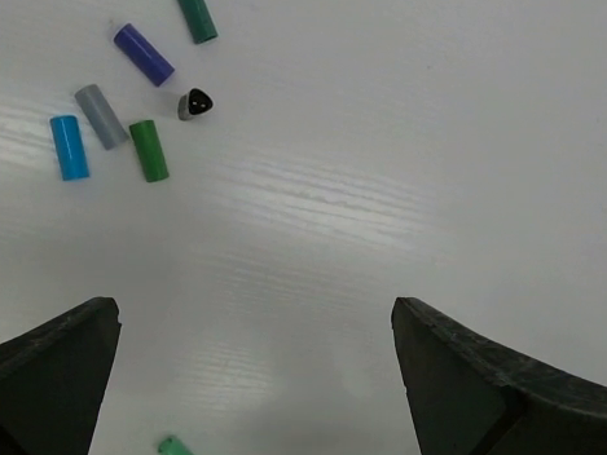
The scene depth at the surface at (303, 339) is 30 cm.
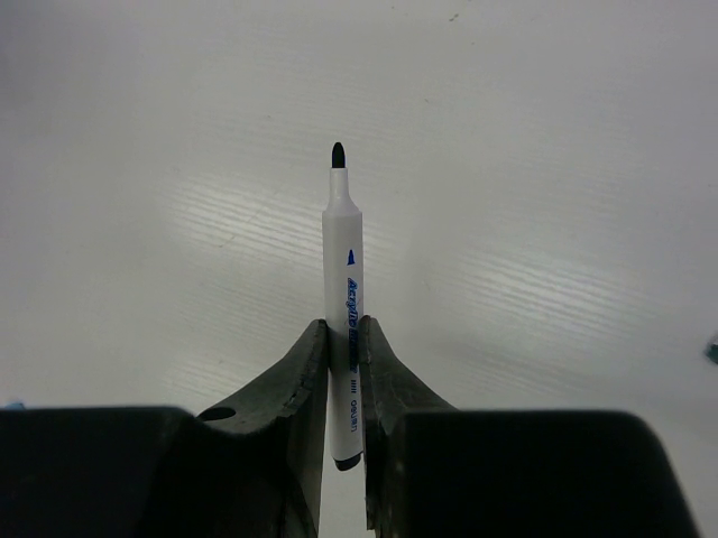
The scene depth at the surface at (219, 113) is 27 cm.
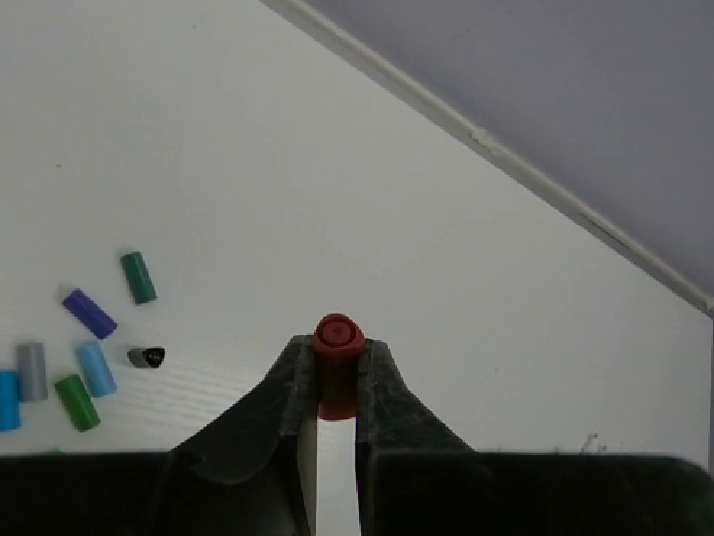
The scene depth at the surface at (15, 213) is 30 cm.
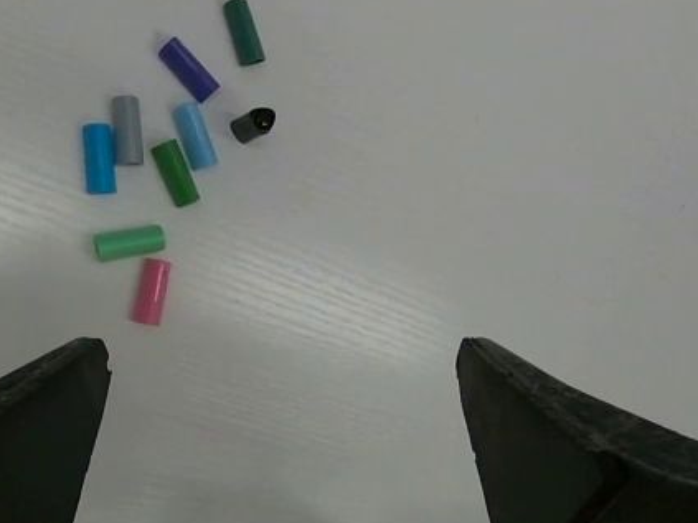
The scene depth at the surface at (622, 180) is 43 cm.
